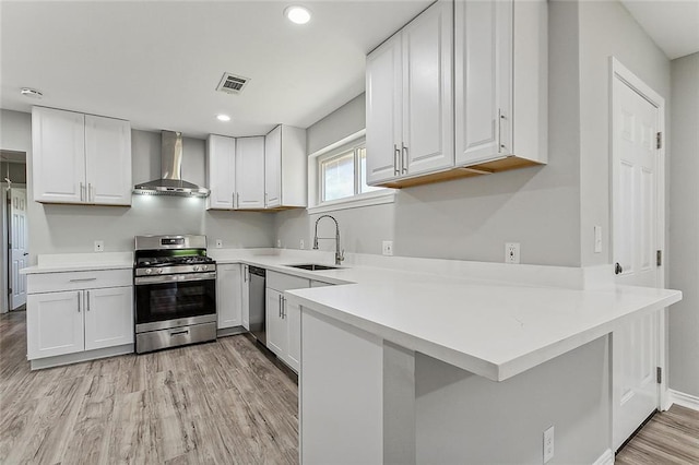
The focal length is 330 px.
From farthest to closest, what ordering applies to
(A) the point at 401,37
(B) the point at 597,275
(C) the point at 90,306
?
(C) the point at 90,306 → (A) the point at 401,37 → (B) the point at 597,275

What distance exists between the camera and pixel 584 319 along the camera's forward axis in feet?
3.25

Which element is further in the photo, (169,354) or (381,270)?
(169,354)

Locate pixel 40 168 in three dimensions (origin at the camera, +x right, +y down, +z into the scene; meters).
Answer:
(-2.95, -0.61, 3.17)

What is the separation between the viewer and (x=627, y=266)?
1871 mm

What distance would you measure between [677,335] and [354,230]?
8.00 feet

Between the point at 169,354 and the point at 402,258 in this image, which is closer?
the point at 402,258

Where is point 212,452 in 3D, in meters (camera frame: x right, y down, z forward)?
(-0.73, 1.18, 1.77)

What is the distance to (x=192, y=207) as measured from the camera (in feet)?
14.0

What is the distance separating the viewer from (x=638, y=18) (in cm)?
190

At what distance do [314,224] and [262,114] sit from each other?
1.28 meters

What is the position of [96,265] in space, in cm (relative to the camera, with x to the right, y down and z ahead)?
(-246, 32, 322)

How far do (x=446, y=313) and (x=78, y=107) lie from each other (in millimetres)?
3927

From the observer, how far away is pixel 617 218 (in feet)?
5.73

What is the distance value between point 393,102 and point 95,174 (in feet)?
10.6

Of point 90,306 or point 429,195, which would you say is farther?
point 90,306

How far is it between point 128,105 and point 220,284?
202cm

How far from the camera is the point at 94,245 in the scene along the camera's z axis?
368 cm

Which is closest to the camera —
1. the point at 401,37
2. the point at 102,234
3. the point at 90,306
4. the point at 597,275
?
the point at 597,275

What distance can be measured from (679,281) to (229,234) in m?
4.49

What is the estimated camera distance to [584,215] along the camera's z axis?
4.99 ft

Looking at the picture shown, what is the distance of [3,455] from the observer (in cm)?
174

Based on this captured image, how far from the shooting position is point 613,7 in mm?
1748
